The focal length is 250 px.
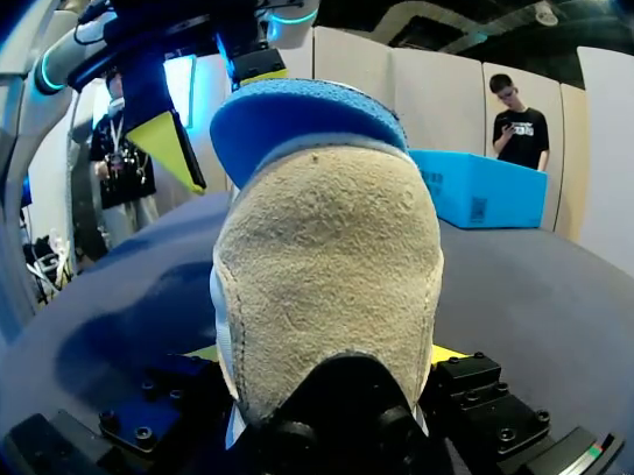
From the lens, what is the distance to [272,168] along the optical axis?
2.62 inches

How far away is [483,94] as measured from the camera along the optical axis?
1.44 metres

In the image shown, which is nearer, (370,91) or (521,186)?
(521,186)

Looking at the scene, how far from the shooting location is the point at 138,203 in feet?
4.04

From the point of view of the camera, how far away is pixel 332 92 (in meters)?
0.06

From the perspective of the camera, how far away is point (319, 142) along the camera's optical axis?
0.221 ft

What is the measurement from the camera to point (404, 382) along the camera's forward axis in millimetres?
59

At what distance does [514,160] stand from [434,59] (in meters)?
1.03

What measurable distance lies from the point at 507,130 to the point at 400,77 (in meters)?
0.93

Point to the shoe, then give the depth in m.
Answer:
(328, 270), 0.060 m

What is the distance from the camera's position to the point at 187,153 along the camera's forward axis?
0.08m

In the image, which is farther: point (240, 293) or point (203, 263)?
point (203, 263)

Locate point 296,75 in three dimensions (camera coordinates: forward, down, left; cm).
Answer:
(143.8, -113.8, 15.1)

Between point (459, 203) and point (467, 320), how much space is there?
30.5cm

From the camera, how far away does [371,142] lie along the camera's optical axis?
67 millimetres

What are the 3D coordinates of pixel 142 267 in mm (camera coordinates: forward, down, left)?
(265, 35, 232)

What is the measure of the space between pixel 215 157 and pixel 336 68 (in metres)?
1.17

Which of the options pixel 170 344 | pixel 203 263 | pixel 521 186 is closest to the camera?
pixel 170 344
